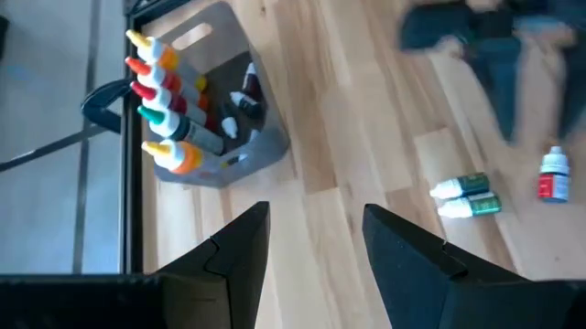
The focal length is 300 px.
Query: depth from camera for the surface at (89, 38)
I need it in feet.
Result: Roughly 7.0 ft from the viewpoint.
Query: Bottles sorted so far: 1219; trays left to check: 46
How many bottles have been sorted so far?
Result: So far, 1219 bottles have been sorted.
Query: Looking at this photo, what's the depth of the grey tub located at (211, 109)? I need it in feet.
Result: Somewhere near 1.3 ft.
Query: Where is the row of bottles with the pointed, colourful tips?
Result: The row of bottles is in the grey bin.
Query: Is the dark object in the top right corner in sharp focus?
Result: No, the dark object in the top right corner is blurry.
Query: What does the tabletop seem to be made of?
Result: Wood or wood laminate
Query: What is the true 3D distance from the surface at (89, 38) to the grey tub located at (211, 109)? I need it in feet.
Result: Just about 7.7 ft.
